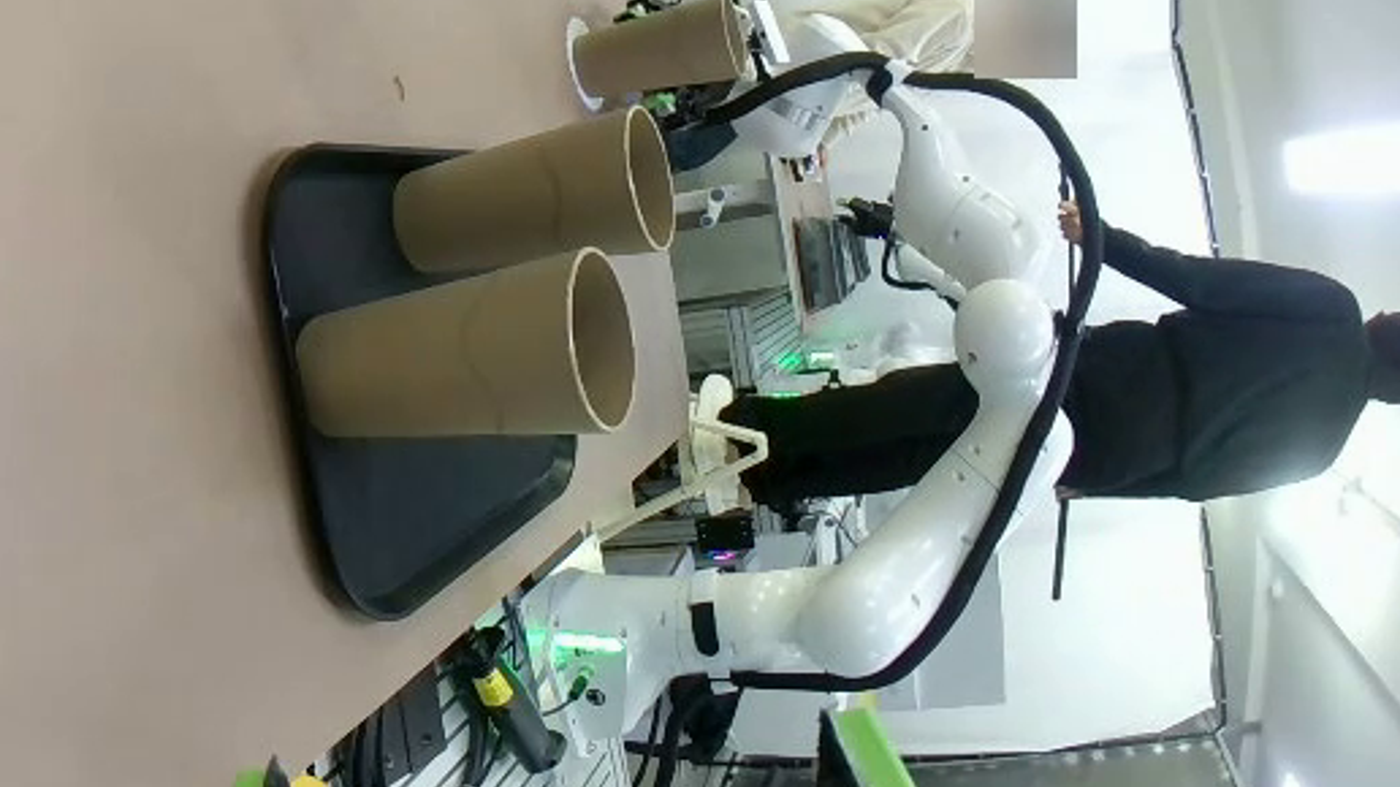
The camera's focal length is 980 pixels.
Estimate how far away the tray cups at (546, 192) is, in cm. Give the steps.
Real size ~ 16.5 cm
Edges: (394, 215), (670, 175)
Size in the image = sqrt((670 - 394)**2 + (215 - 175)**2) = 279 px
Distance from the camera = focal length * real size / size in the image = 980 * 16.5 / 279 = 58.0 cm
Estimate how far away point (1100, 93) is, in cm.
268.3
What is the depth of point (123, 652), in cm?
34.8
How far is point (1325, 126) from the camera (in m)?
2.27
